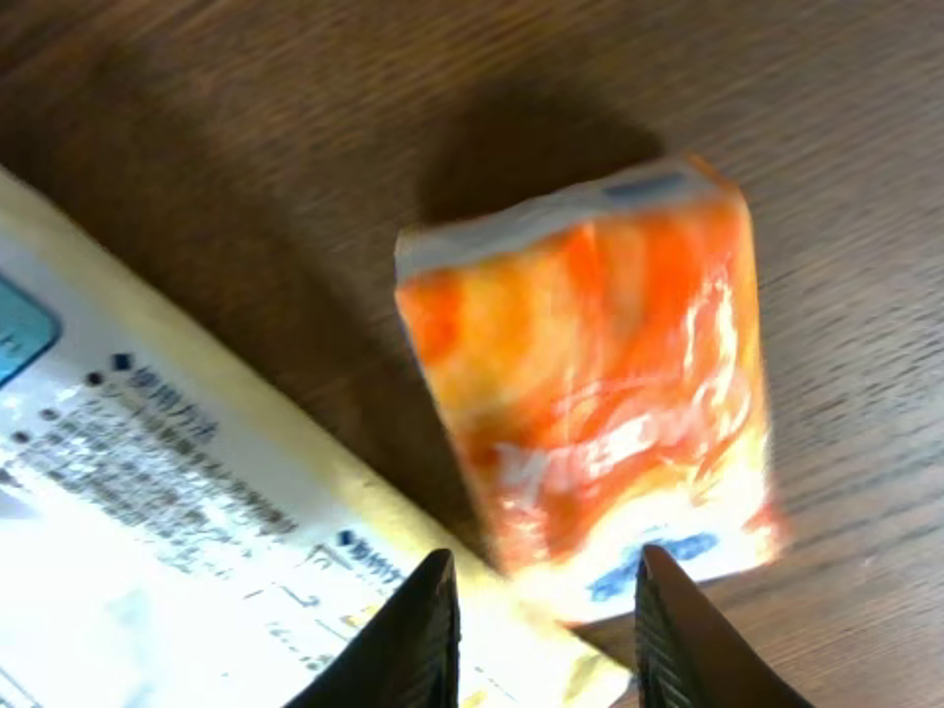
Q1. Robot, how far up or down in your own frame do you need to shift to line up with the orange snack packet at (579,305)? [meters]
A1. up 0.040

Q2. How far left or right of the fingertips is the orange snack packet at (579,305)? [meters]
A2. right 0.004

Q3. What's the depth of the orange snack packet at (579,305) in this frame? [meters] Number only.
A3. 0.088

